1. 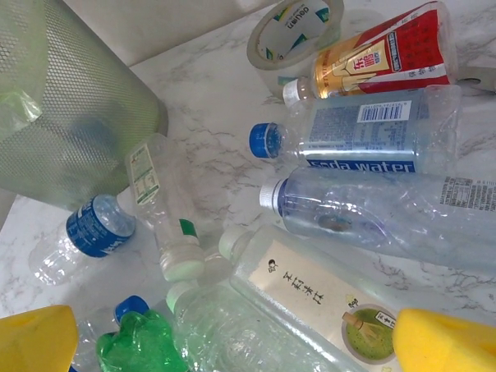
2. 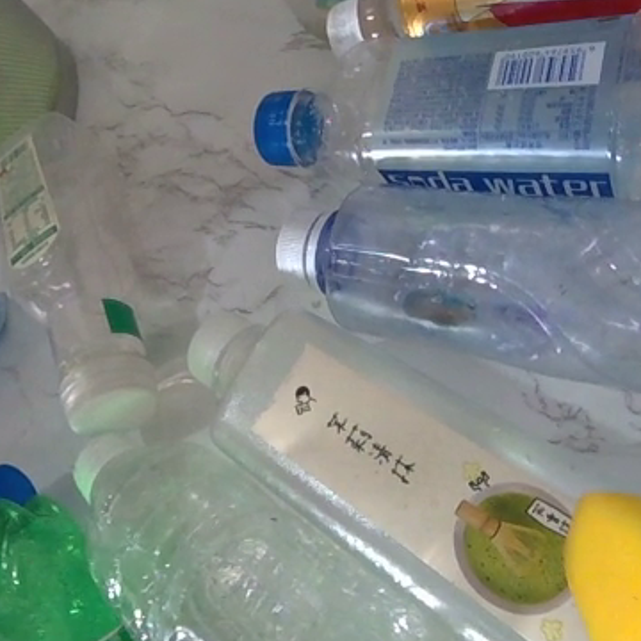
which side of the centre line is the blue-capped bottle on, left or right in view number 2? right
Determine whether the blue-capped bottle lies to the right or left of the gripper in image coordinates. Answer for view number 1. right
